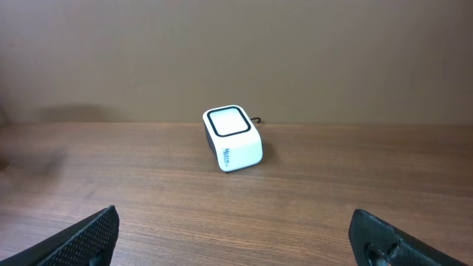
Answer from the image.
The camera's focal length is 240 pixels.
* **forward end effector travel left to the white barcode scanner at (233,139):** 33 cm
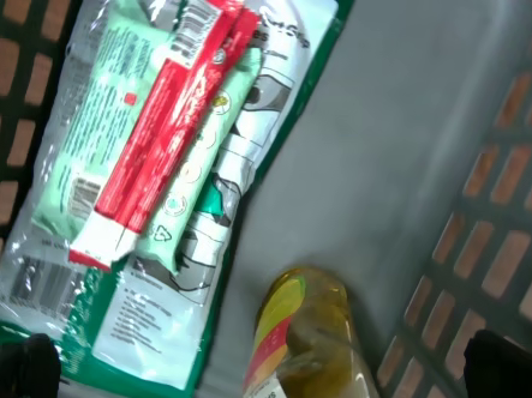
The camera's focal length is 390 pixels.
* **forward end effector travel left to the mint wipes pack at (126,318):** 11 cm
